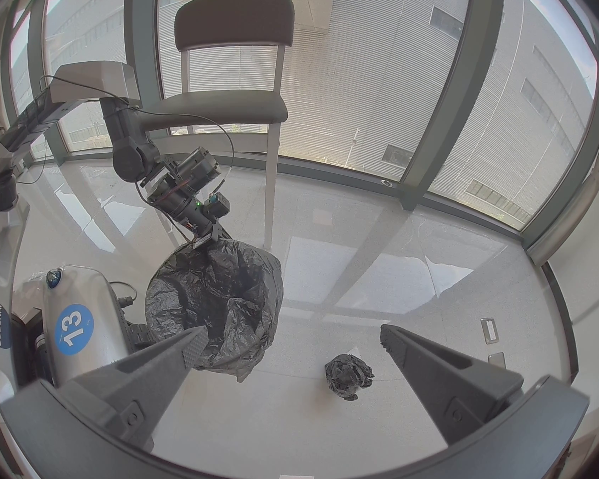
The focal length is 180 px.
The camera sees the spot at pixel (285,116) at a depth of 31.2 cm.
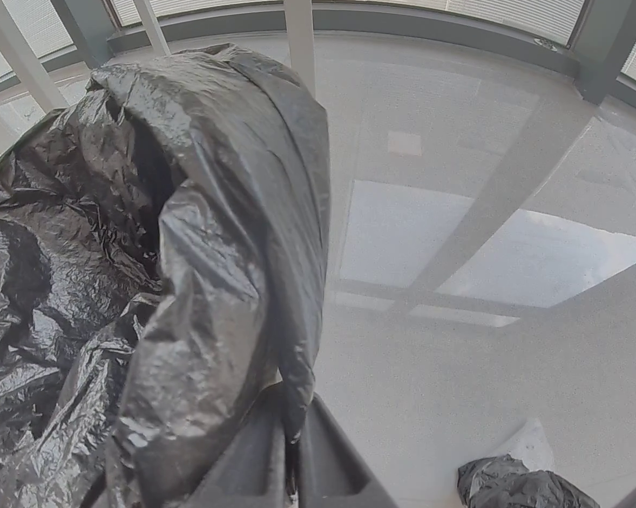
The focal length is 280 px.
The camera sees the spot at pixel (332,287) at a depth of 31.7 cm.
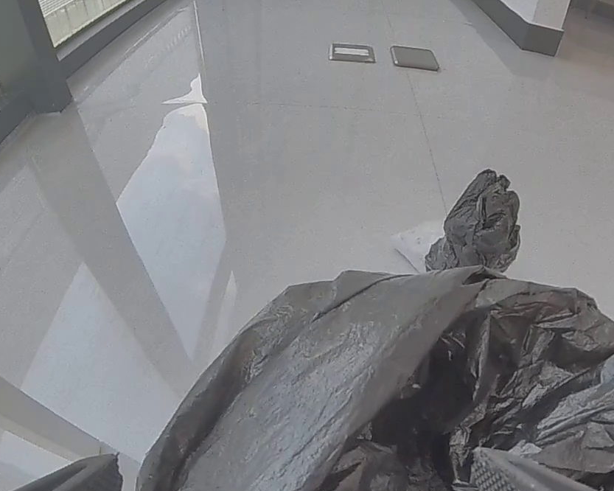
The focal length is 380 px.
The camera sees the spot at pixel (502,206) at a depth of 34.0 cm.
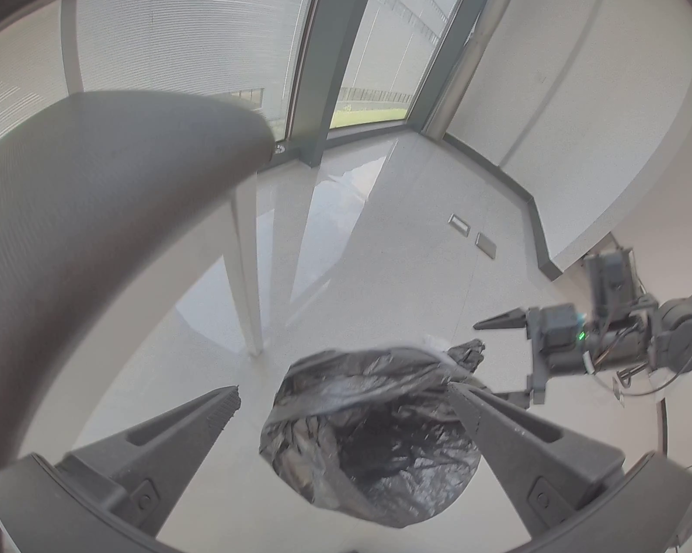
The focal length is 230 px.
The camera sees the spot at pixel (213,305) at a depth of 47.3 cm.
